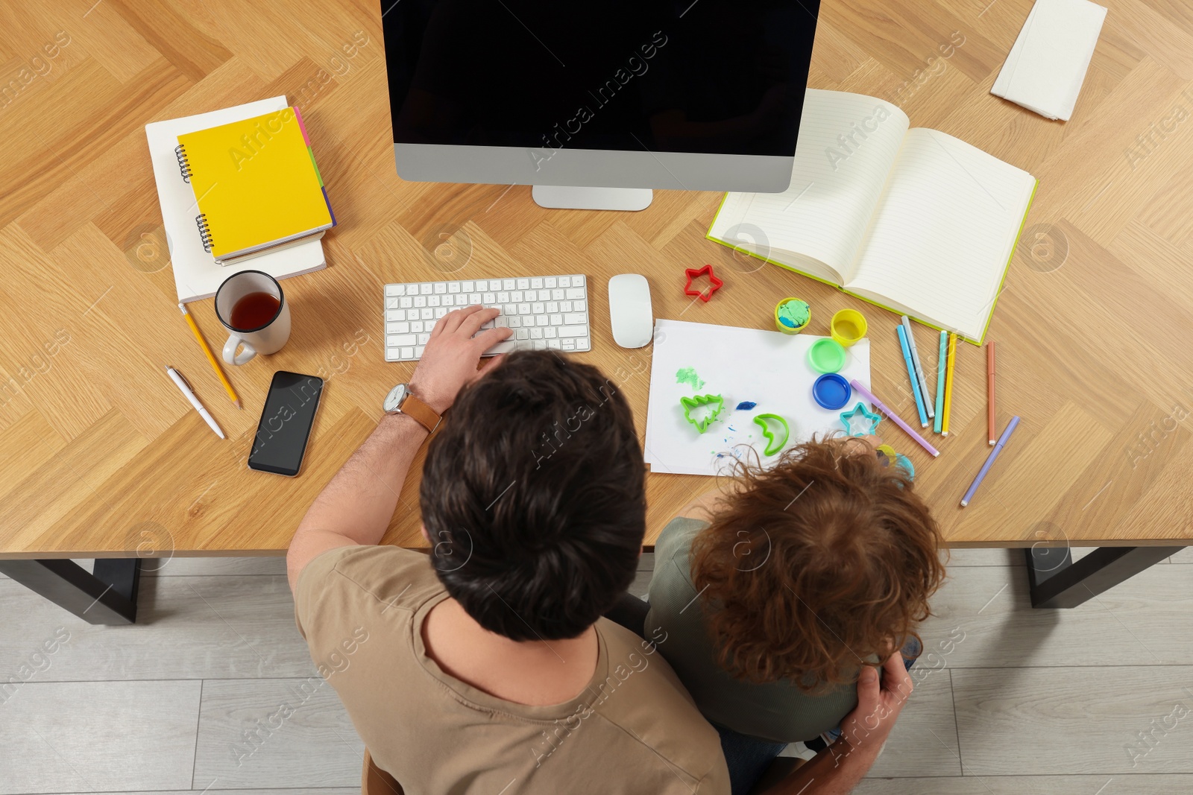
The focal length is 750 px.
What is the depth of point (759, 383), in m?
1.14
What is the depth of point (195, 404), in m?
1.12
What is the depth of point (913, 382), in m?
1.15
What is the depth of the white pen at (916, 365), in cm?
114.4
